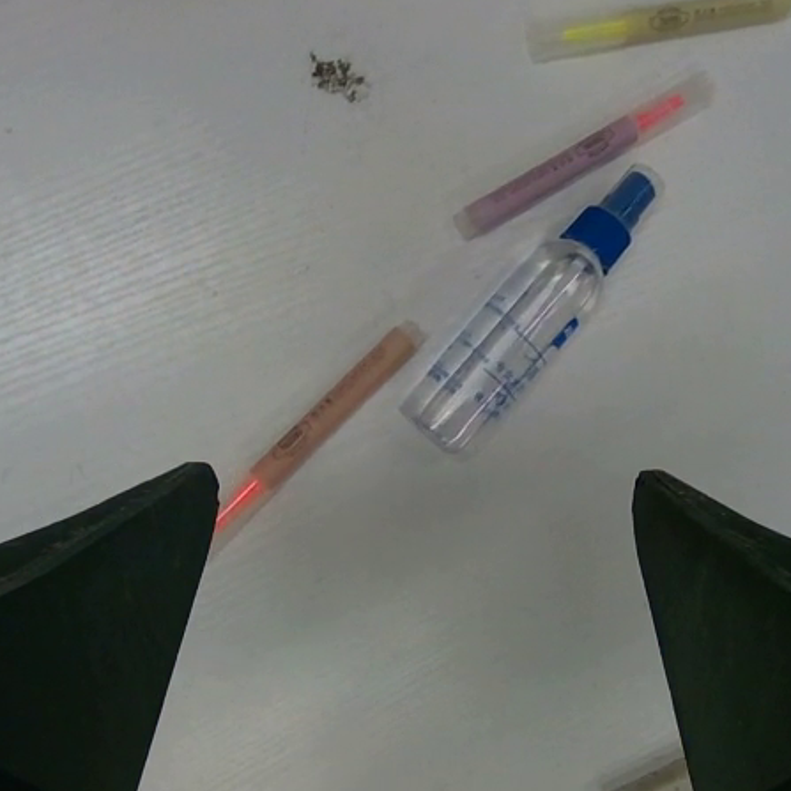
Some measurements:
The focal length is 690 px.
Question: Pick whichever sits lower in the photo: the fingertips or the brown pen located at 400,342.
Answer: The fingertips are lower in the photo.

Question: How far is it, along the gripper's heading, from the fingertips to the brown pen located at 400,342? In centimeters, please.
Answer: The approach-axis offset between the TCP and the brown pen located at 400,342 is 10.1 centimeters.

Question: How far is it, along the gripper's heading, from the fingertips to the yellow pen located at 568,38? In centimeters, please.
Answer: The approach-axis offset between the TCP and the yellow pen located at 568,38 is 20.0 centimeters.

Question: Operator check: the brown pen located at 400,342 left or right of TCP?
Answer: To center on the brown pen located at 400,342, the arm must translate left.

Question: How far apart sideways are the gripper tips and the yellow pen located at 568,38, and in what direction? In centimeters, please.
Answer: With respect to the gripper tips, the lateral displacement of the yellow pen located at 568,38 is 5.3 centimeters to the right.

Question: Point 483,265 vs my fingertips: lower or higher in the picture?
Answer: Point 483,265 is higher in the picture.

